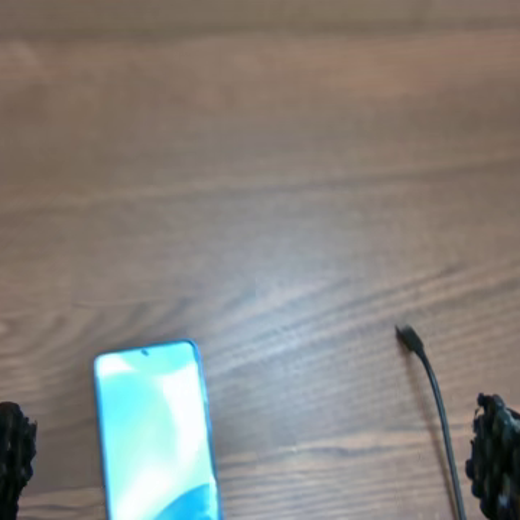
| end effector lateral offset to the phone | Left 7.6 cm. |
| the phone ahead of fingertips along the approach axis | 18.8 cm. |
